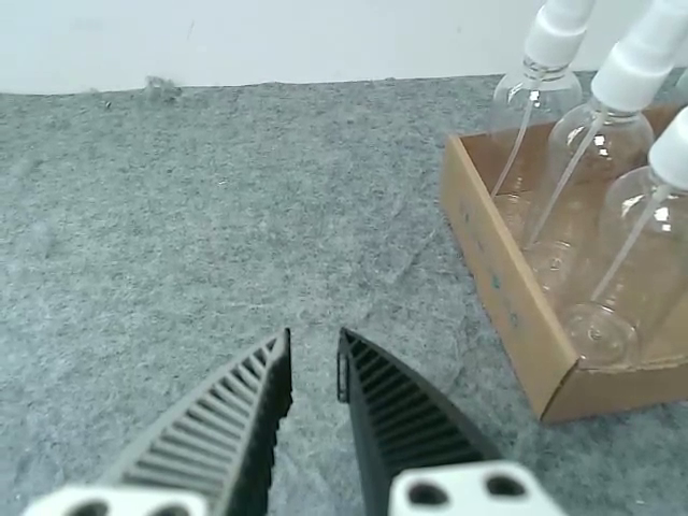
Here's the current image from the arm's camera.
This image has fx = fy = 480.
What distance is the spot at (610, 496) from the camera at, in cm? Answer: 20.7 cm
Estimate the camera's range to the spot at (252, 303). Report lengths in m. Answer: 0.281 m
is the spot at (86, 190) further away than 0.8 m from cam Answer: nope
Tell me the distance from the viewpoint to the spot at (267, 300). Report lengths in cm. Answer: 28.1 cm
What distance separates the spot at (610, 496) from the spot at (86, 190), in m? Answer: 0.372 m
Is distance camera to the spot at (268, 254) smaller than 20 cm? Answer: nope
